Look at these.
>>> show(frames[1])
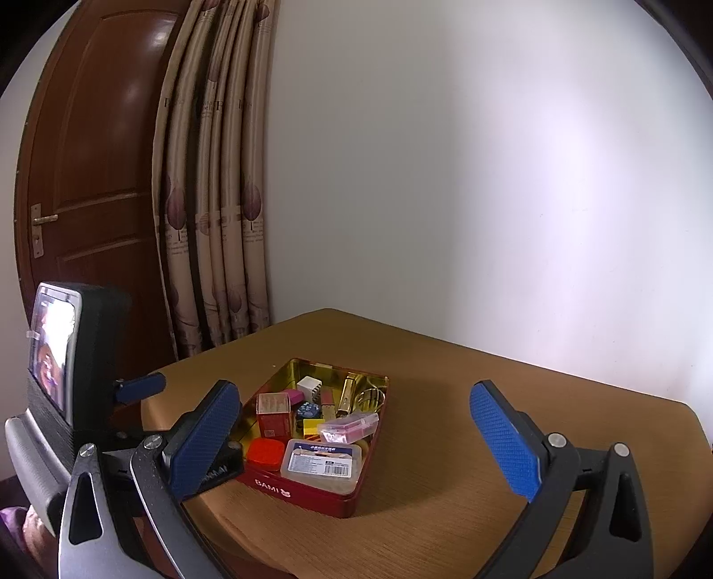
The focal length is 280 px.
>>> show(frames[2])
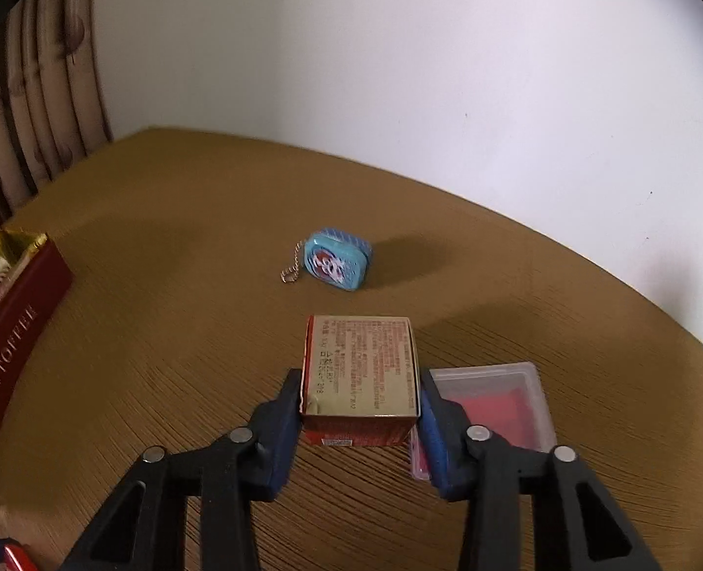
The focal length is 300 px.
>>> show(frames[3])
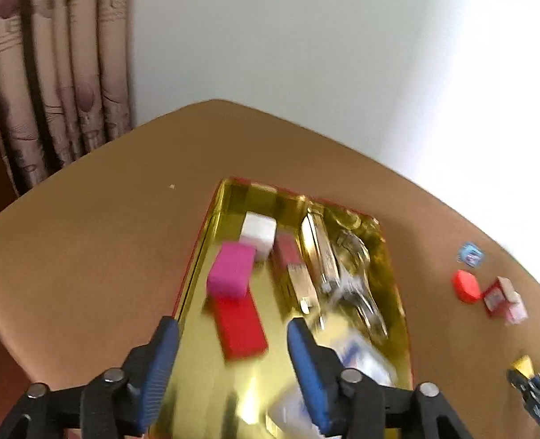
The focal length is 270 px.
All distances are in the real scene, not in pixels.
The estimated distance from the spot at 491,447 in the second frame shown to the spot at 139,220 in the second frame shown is 323 mm.
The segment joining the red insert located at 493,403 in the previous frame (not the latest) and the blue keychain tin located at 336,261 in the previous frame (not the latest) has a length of 120 mm.
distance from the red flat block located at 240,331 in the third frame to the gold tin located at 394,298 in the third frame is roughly 148 mm
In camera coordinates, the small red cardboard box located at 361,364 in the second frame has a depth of 105 mm.
